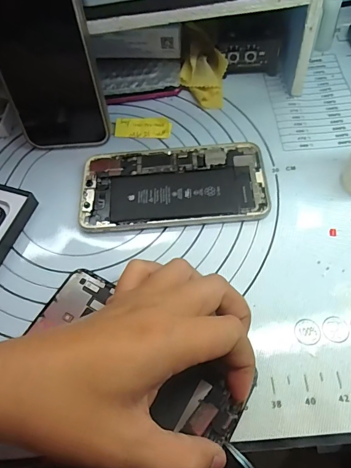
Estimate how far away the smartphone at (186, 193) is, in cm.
29.5
